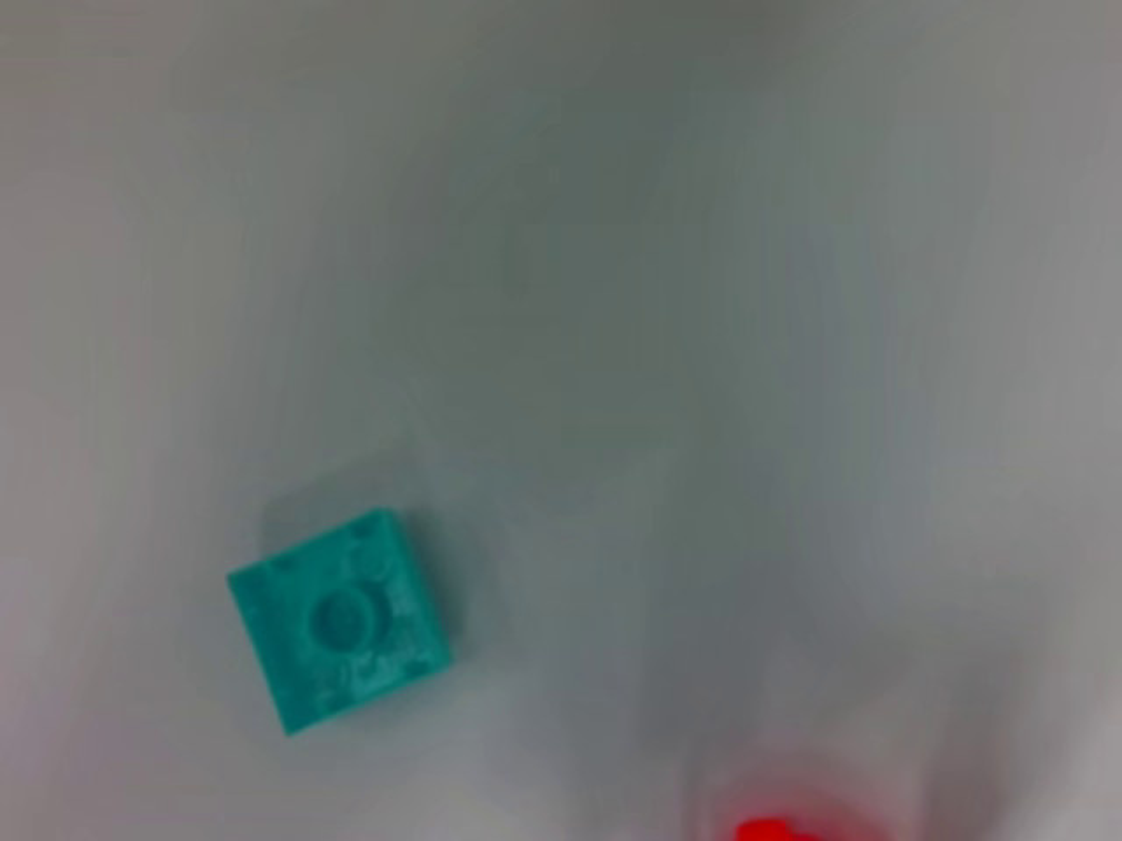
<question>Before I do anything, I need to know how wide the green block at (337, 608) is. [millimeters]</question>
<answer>33 mm</answer>
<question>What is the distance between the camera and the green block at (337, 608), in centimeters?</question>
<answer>19.9 cm</answer>
